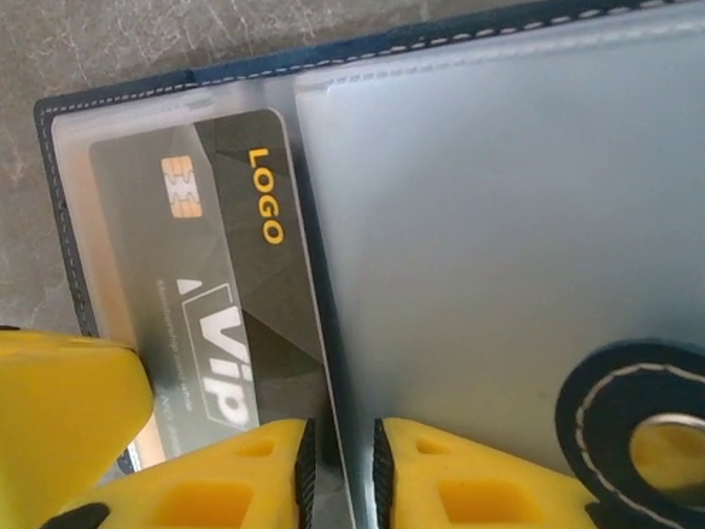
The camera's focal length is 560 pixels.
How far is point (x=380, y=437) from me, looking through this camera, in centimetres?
Looks like 8.7 cm.

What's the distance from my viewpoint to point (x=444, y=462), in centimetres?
Roughly 7.4 cm from the viewpoint.

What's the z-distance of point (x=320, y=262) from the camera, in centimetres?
Estimated at 8.7 cm.

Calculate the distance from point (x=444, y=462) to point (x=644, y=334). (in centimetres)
Around 3.0 cm, point to point.

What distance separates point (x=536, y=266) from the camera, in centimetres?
It's 7.0 cm away.

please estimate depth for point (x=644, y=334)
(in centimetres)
6.8 cm.

